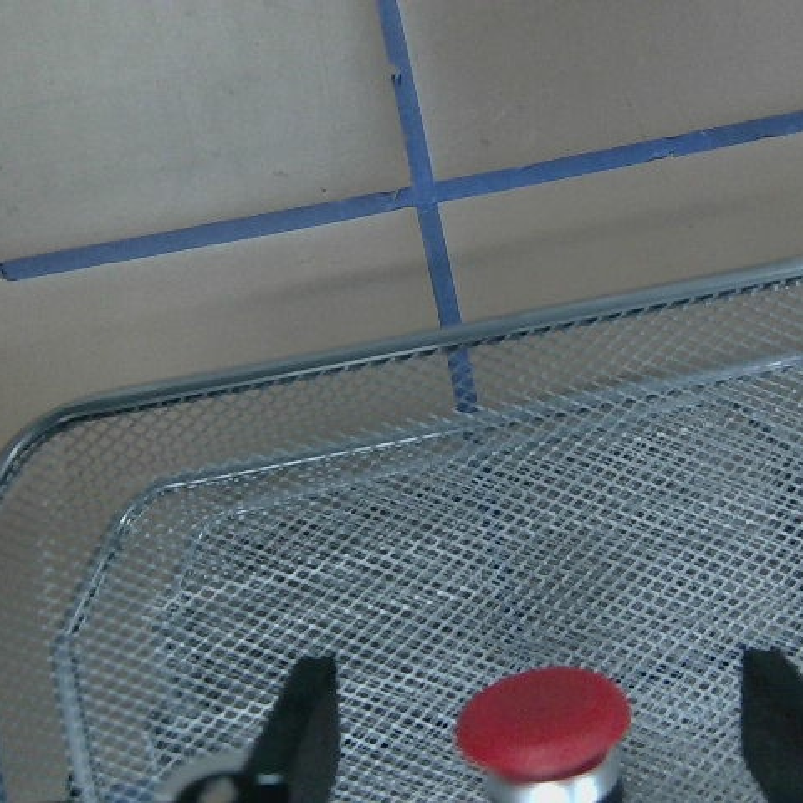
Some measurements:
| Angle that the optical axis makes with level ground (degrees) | 85 deg |
